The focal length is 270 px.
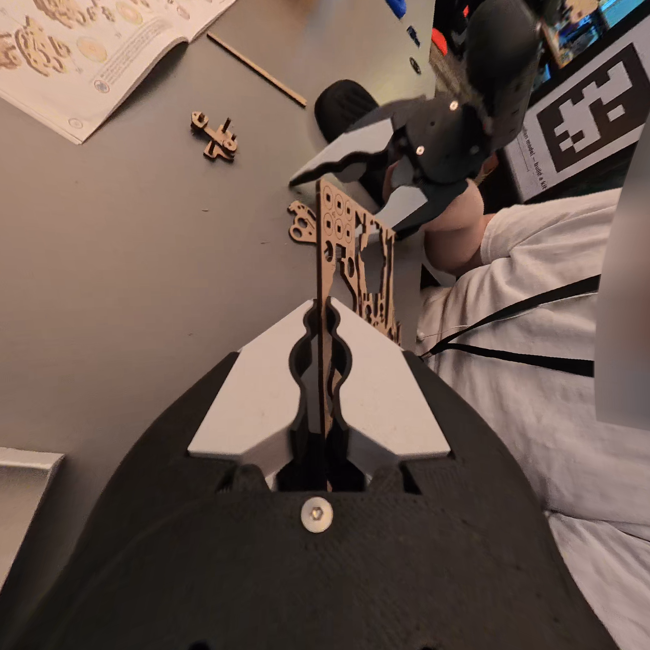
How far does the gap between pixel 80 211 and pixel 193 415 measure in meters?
0.170

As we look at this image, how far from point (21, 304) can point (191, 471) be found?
15.5 cm

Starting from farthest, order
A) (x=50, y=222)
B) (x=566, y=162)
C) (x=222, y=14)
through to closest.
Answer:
(x=566, y=162)
(x=222, y=14)
(x=50, y=222)

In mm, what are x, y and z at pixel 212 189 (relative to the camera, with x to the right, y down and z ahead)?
(-90, -109, 218)

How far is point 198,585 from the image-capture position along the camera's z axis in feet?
0.138

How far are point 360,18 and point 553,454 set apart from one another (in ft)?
2.155

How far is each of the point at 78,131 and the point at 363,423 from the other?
24.2cm

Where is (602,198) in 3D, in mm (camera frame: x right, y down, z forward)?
(337, -153, 331)

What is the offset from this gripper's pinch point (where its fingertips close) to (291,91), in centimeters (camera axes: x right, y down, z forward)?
(-3.5, -23.8, 14.2)

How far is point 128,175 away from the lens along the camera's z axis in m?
0.184

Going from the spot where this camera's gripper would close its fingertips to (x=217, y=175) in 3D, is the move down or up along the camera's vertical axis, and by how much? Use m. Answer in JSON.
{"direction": "up", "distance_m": 0.108}

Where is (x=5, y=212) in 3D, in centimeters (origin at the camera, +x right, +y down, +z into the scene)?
(-16.9, -6.0, 14.4)

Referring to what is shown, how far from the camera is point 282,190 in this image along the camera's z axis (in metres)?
0.261

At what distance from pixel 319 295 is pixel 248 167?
0.594 ft

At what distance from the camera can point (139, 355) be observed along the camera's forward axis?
0.165m

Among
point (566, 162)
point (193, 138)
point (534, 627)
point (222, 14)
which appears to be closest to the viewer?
point (534, 627)

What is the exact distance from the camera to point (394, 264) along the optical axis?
347 millimetres

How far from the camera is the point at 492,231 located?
415 mm

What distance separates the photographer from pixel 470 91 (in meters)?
0.195

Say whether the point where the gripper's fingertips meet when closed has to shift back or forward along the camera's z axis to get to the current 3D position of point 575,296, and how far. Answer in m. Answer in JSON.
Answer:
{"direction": "forward", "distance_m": 0.144}

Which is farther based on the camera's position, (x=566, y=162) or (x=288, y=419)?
(x=566, y=162)

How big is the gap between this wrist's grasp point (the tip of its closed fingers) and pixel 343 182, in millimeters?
224

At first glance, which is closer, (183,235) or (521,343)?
(183,235)

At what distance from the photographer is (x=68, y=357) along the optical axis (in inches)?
5.74

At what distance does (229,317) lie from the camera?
203 mm

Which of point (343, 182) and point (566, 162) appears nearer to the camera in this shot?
point (343, 182)

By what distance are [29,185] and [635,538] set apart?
45.9 cm
